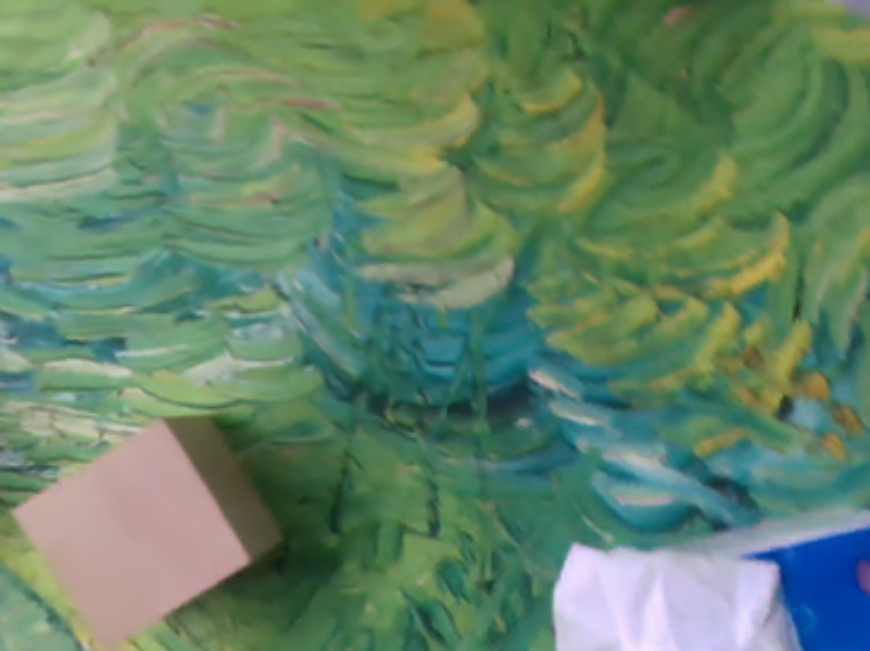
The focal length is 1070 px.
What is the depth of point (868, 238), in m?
0.426
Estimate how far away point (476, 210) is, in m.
0.427
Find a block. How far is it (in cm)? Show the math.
Location: (155, 521)
Opposite edges: (58, 582), (240, 469)
Size in pixels = sqrt((240 - 58)^2 + (582 - 469)^2) = 214 px
Real size: about 7.6 cm
Depth = focal length * real size / size in pixels = 1070 * 7.6 / 214 = 38.0 cm
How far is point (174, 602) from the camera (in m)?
0.369
